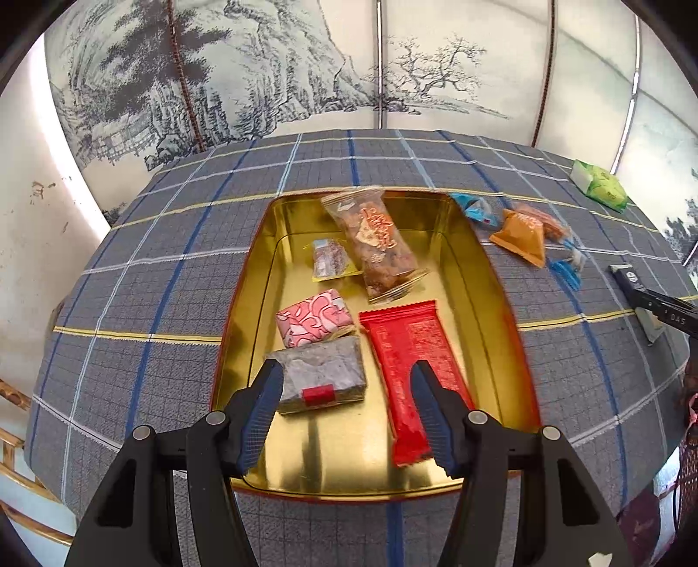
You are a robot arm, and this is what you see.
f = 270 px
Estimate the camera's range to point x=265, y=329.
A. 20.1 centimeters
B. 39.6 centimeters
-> A
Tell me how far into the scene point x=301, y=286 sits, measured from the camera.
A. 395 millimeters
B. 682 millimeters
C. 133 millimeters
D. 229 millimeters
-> D
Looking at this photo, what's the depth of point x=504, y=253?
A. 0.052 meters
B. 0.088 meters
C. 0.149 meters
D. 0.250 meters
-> D
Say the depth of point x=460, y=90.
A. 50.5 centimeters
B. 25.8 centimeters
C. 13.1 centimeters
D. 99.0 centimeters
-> A
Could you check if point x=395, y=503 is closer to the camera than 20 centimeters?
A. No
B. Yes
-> B
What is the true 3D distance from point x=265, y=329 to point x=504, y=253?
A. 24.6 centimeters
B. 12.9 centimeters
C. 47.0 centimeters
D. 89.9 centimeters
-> A
